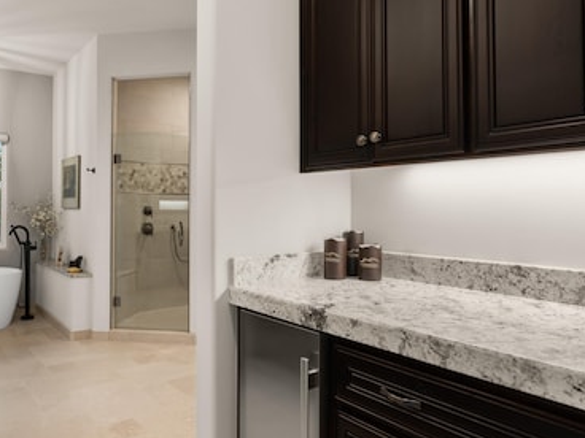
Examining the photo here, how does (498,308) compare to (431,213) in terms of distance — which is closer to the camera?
(498,308)

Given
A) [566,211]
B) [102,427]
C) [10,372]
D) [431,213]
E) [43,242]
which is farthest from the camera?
[43,242]

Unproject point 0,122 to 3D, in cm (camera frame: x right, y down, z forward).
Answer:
(-345, -114, 516)

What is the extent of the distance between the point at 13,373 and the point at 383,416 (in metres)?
3.17

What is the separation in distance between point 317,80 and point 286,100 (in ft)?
0.47

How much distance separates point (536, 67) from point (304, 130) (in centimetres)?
86

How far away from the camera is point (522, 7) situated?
1331mm

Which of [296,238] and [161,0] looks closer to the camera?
[296,238]

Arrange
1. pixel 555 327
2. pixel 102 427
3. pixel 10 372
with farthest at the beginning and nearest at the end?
pixel 10 372
pixel 102 427
pixel 555 327

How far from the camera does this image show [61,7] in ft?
12.0

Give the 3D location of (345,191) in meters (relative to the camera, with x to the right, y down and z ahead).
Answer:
(0.23, -0.13, 2.16)

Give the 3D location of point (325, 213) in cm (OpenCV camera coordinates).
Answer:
(13, -3, 208)

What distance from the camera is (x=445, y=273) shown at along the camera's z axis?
1837 millimetres

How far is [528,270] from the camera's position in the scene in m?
1.63

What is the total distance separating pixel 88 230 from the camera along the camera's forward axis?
4.48 m

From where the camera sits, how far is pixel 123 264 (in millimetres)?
4454

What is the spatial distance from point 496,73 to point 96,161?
3844 millimetres

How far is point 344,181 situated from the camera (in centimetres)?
216

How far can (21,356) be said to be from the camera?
12.3 feet

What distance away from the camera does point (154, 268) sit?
454 centimetres

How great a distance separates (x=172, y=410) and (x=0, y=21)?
3605 mm

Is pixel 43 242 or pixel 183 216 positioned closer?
pixel 183 216

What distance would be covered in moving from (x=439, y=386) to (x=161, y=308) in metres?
3.74
